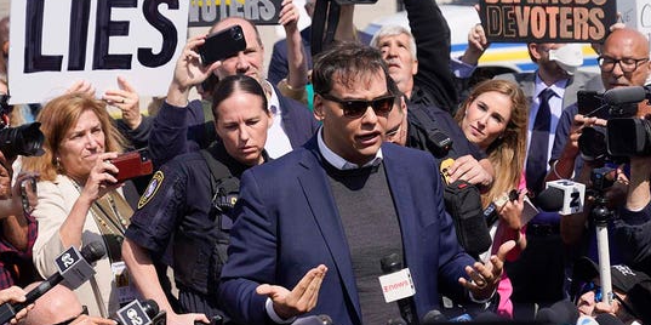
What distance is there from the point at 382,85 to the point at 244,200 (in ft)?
2.08

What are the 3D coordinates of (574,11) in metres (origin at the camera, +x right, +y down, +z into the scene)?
(1.32, -0.80, 7.98)

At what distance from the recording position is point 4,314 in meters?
5.42

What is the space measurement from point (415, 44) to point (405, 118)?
1.04 m

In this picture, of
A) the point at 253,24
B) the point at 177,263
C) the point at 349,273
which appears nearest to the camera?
the point at 349,273

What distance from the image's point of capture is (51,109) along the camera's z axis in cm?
677

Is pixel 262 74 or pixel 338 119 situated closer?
pixel 338 119

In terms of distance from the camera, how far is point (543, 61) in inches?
333

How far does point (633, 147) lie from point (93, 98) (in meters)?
2.50

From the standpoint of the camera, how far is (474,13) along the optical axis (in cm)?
1441

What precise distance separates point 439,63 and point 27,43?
2059mm

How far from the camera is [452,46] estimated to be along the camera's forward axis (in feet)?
45.6

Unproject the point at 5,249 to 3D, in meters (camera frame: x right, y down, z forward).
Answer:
(-1.31, 0.36, 6.18)

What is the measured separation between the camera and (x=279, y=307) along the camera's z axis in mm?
4906

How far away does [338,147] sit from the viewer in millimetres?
5254

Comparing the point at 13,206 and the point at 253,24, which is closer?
the point at 13,206

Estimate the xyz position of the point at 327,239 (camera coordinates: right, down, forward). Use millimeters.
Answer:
(8, 263, 5130)

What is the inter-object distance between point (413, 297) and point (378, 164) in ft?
1.64

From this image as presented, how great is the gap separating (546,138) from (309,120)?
167 centimetres

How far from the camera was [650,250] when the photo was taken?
632 centimetres

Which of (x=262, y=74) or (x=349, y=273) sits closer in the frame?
(x=349, y=273)

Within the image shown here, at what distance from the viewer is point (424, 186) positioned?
17.4 feet

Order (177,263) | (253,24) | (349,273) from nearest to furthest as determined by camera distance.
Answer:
(349,273)
(177,263)
(253,24)
